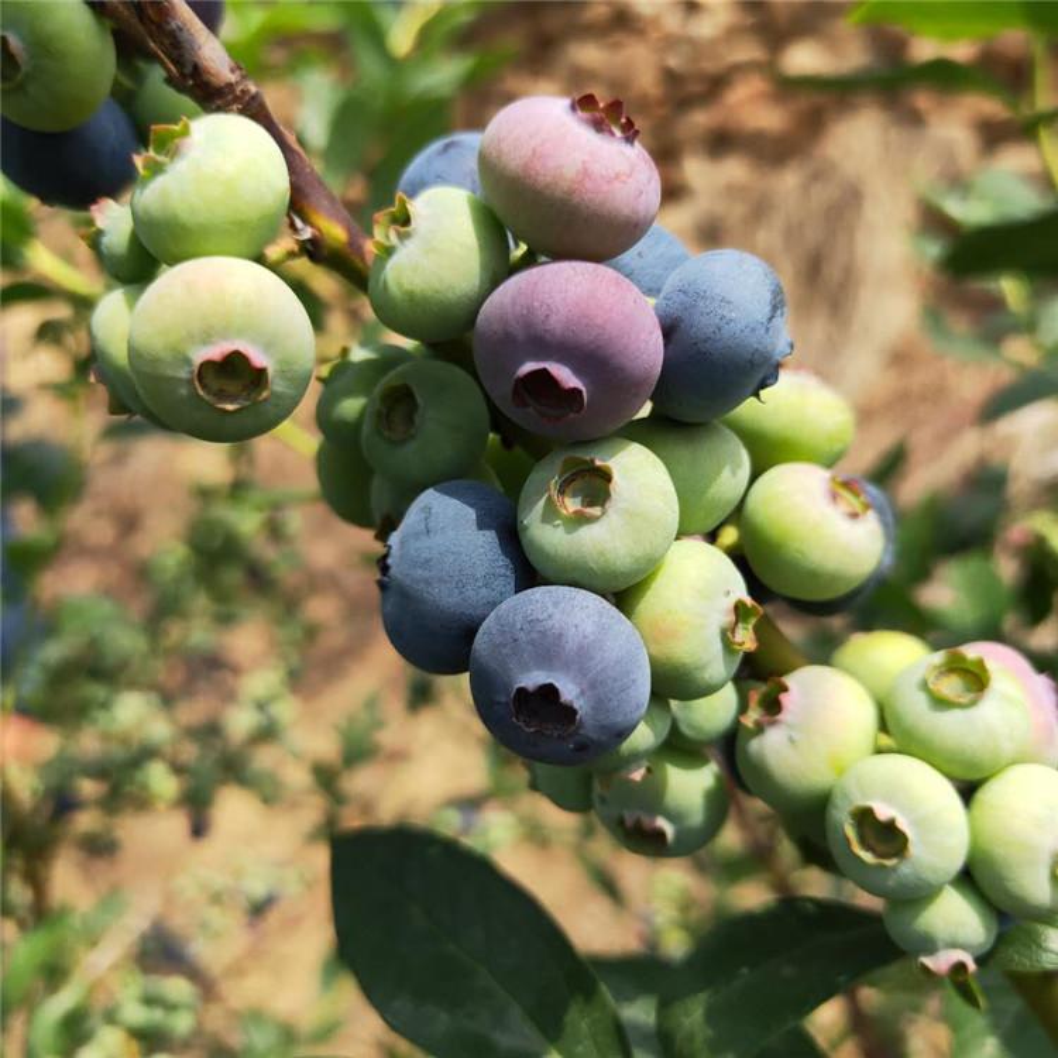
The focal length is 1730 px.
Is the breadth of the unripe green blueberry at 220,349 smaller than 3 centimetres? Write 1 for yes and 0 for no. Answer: 1
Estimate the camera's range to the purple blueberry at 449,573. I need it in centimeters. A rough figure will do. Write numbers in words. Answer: fourteen centimetres
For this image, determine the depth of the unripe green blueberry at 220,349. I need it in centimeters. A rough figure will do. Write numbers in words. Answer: fourteen centimetres
